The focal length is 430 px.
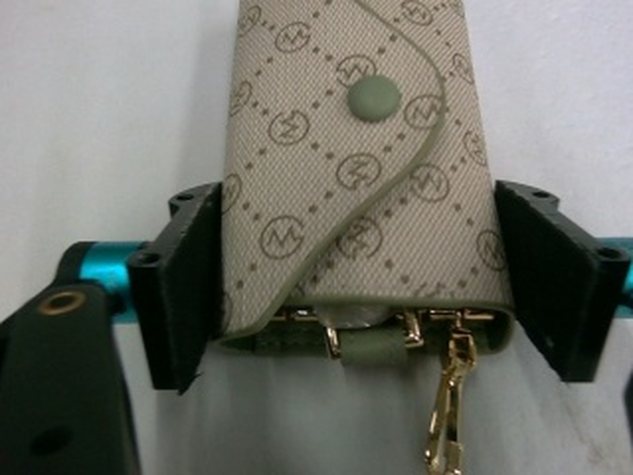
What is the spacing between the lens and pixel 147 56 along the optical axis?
0.133m

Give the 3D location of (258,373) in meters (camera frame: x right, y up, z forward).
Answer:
(-0.013, -0.030, 0.094)

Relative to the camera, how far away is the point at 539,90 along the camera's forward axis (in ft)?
0.416

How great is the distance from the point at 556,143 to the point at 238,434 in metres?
0.111

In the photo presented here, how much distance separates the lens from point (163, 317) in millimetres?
65

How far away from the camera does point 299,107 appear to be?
0.269 feet

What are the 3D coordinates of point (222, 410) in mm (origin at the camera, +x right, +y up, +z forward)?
(-20, -37, 91)

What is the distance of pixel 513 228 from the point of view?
8.0 cm

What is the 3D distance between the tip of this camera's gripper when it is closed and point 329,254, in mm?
41

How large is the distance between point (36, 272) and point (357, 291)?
8.1 cm

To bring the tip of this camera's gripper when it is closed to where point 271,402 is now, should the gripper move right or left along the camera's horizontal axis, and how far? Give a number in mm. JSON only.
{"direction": "left", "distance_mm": 20}

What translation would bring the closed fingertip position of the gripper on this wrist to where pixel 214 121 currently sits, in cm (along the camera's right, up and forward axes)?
(-4.0, 3.9, 1.0)

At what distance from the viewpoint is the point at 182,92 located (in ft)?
0.417

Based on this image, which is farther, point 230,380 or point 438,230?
point 230,380

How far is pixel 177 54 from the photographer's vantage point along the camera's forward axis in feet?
0.437

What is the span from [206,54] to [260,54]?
0.053 metres

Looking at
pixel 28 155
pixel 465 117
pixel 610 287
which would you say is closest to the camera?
pixel 610 287

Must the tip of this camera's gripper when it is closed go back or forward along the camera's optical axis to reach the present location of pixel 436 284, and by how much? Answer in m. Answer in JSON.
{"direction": "back", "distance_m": 0.038}

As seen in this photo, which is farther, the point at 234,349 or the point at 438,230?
the point at 234,349

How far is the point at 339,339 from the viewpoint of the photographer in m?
0.086

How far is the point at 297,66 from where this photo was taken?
0.085 m

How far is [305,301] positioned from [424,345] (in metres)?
0.035

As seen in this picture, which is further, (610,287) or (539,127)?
(539,127)

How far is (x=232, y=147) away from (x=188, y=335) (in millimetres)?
37

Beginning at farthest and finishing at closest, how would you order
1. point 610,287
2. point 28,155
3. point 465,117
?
point 28,155, point 465,117, point 610,287

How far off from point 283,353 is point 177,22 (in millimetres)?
111

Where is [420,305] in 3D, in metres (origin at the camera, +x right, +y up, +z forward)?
(0.019, -0.012, 0.078)
